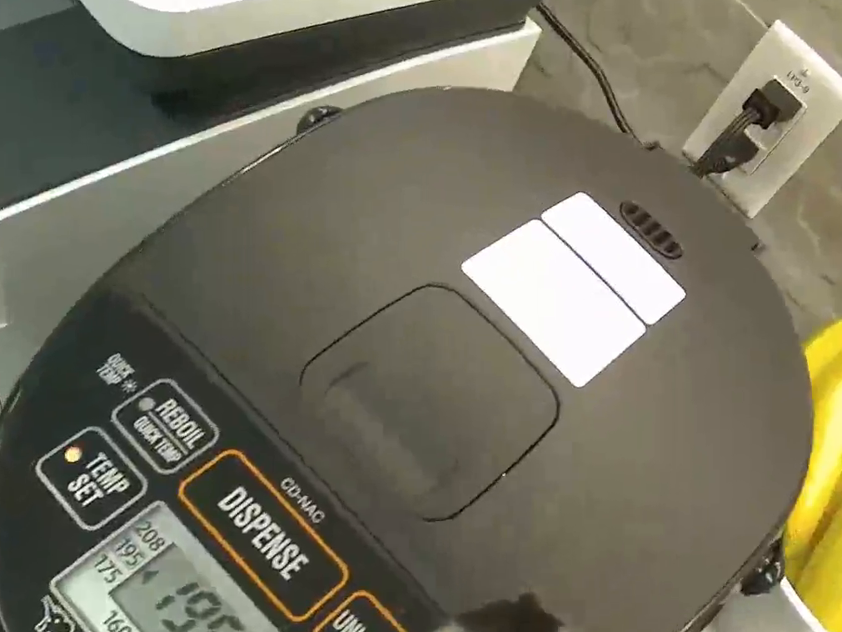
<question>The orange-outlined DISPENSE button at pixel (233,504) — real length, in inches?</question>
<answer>2 in</answer>
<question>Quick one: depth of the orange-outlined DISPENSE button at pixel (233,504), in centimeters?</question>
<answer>19 cm</answer>
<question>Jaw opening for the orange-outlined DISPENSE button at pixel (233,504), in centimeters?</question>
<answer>2 cm</answer>
